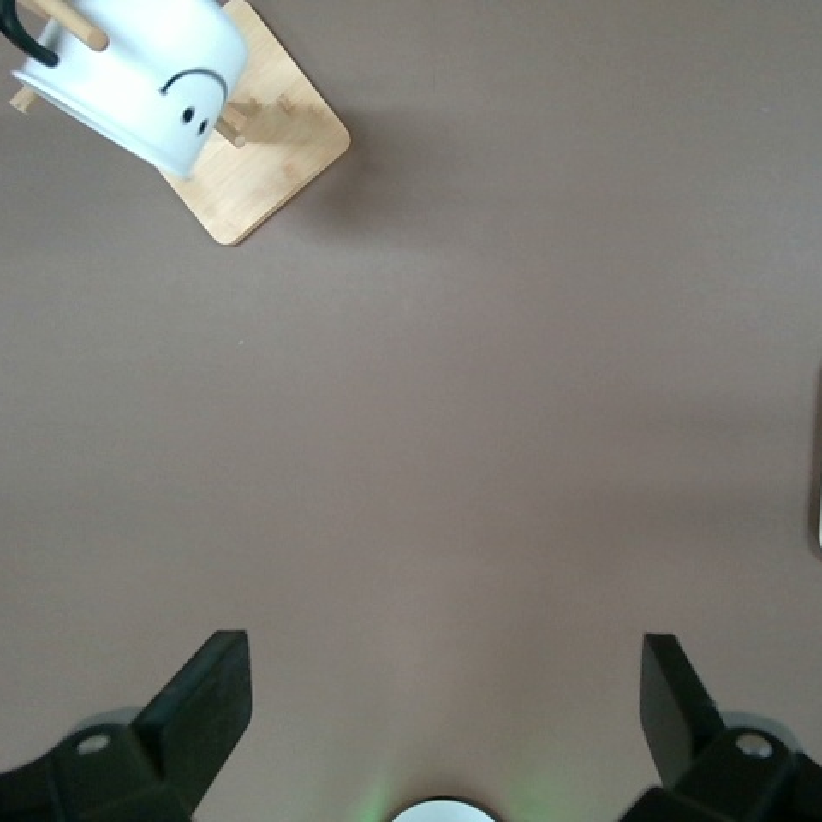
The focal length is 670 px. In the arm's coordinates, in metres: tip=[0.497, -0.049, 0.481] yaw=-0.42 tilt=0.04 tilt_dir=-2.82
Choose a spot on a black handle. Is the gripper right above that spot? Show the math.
Black handle: pixel (21, 38)
Going straight down, the gripper lands at: (493, 424)
Gap right in the picture ≈ -0.213 m
Gap up in the picture ≈ 0.226 m
Picture right, in the arm's axes = (cos(yaw), sin(yaw)) = (cos(-0.42), sin(-0.42)) = (0.913, -0.408)
Picture up, in the arm's axes = (-sin(yaw), cos(yaw)) = (0.408, 0.913)
Move = gap right * picture right + gap up * picture up = -0.213 * (0.913, -0.408) + 0.226 * (0.408, 0.913) = (-0.102, 0.293) m
New position = tip + move = (0.497, -0.049) + (-0.102, 0.293) = (0.395, 0.244) m
Distance to move = sqrt((-0.102)^2 + 0.293^2) = 0.310 m
Lined up (within 0.02 m)? 0.310 >= 0.02, so no
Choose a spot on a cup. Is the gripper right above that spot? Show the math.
Cup: pixel (153, 93)
Going straight down, the gripper lands at: (493, 424)
Gap right in the picture ≈ -0.166 m
Gap up in the picture ≈ 0.210 m
Picture right, in the arm's axes = (cos(yaw), sin(yaw)) = (cos(-0.42), sin(-0.42)) = (0.913, -0.408)
Picture up, in the arm's axes = (-sin(yaw), cos(yaw)) = (0.408, 0.913)
Move = gap right * picture right + gap up * picture up = -0.166 * (0.913, -0.408) + 0.210 * (0.408, 0.913) = (-0.066, 0.259) m
New position = tip + move = (0.497, -0.049) + (-0.066, 0.259) = (0.431, 0.210) m
Distance to move = sqrt((-0.066)^2 + 0.259^2) = 0.267 m
Lined up (within 0.02 m)? 0.267 >= 0.02, so no
